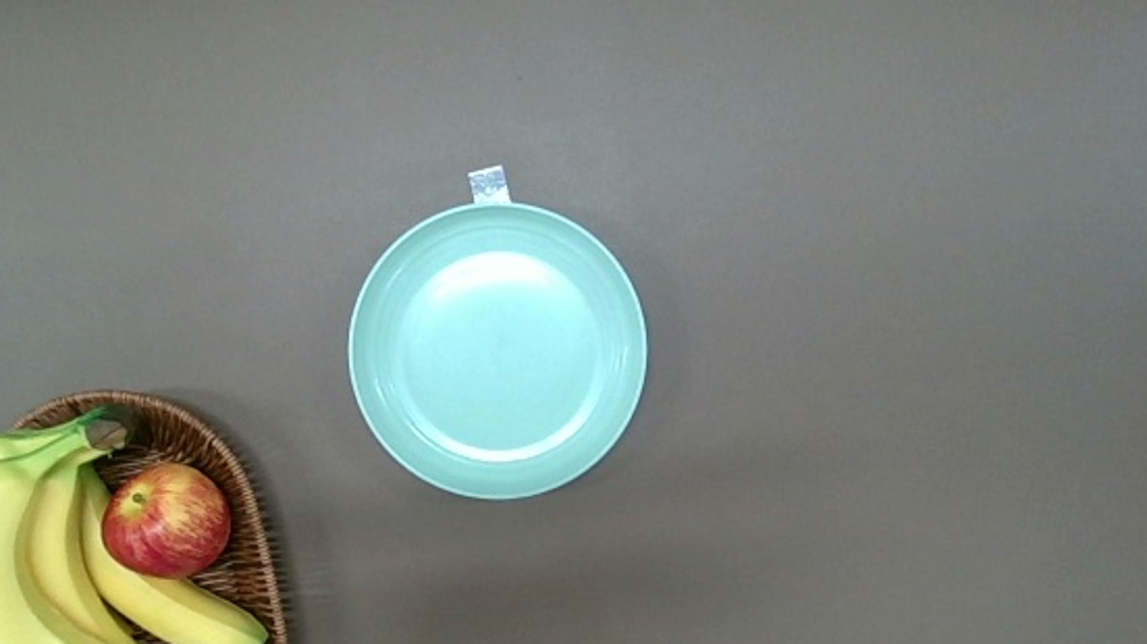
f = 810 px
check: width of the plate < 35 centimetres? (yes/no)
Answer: yes
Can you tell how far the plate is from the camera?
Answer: 55.2 centimetres
